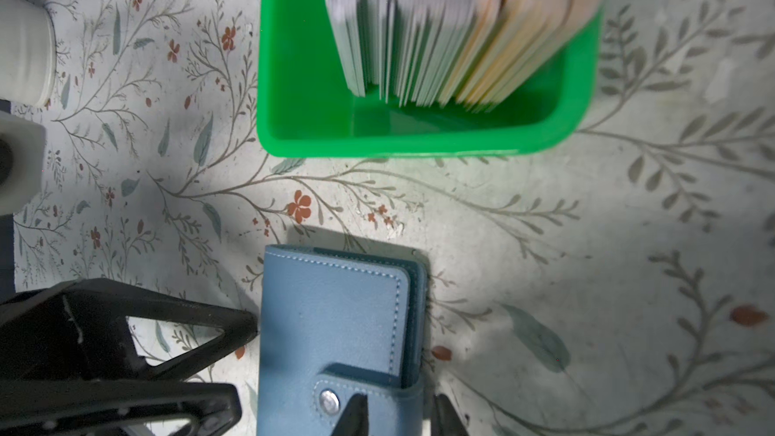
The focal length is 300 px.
(1) how should the end effector move to reach the green tray at column 307, row 98, relative to itself
Give it in centimeters.
Solution: left by 3.2 cm; up by 8.3 cm; forward by 5.6 cm
(2) Please find the distance between the credit cards at column 430, row 43 and the gripper's fingertips. Give it in centimeters.
Solution: around 9.8 cm
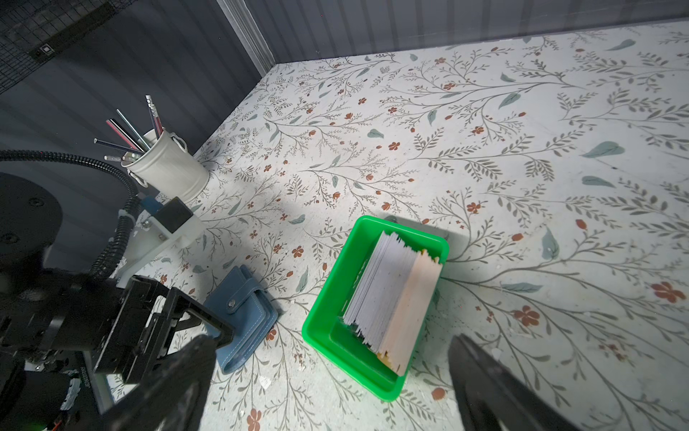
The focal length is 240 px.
(3) Please find the distance between the green tray at column 318, row 313 and the gripper's fingertips. Give it in centimeters.
Solution: around 14.2 cm
